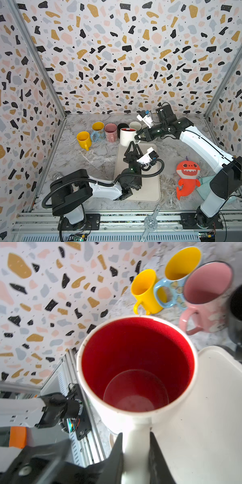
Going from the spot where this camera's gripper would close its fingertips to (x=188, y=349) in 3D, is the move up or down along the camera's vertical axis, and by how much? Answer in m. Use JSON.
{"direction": "up", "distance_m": 0.059}

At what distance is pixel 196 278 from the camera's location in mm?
267

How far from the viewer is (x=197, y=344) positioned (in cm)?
32.9

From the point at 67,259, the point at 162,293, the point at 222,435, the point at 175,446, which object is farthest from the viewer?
the point at 67,259

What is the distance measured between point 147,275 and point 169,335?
0.363 meters

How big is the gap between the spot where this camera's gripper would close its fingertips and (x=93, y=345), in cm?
6.9

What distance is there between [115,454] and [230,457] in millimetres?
291

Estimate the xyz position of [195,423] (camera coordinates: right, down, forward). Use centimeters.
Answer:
(16.5, 12.4, 28.4)

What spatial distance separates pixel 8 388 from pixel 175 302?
827 mm

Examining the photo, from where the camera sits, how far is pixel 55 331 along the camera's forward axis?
25.92 inches

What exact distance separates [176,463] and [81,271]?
26.00 inches

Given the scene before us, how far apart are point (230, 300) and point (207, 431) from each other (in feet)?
0.799

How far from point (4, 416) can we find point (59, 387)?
0.346 metres

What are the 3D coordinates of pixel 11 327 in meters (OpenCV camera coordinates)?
(-0.426, -0.133, 0.583)

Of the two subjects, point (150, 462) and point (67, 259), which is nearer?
point (150, 462)

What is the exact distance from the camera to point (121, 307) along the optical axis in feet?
1.860

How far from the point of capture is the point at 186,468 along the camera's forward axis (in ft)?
0.893

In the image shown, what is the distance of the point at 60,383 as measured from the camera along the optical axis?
696 mm

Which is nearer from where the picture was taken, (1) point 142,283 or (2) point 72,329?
(1) point 142,283

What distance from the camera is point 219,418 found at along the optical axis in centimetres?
25.8

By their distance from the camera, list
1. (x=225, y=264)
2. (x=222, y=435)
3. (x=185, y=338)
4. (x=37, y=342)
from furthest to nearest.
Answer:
(x=37, y=342)
(x=222, y=435)
(x=225, y=264)
(x=185, y=338)

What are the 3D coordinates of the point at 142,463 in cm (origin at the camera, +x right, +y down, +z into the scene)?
(1.1, 4.6, 6.5)

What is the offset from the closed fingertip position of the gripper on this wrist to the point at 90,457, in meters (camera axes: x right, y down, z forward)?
(-0.103, 0.230, 0.353)

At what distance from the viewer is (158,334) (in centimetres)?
10.9

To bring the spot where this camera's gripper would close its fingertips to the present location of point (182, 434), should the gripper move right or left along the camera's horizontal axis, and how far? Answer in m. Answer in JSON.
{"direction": "right", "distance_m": 0.130}

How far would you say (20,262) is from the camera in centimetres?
47.8

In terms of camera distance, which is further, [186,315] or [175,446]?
[175,446]
